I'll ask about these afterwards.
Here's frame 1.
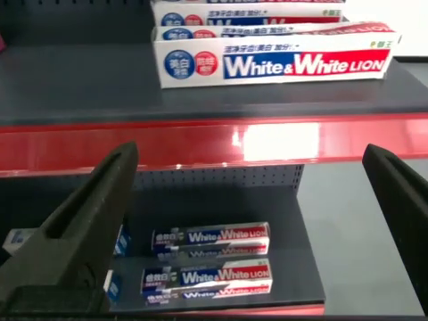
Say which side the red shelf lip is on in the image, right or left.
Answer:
left
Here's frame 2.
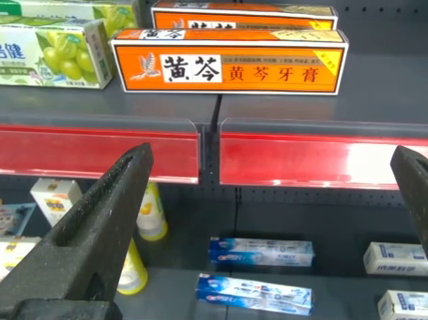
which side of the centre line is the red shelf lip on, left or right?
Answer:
right
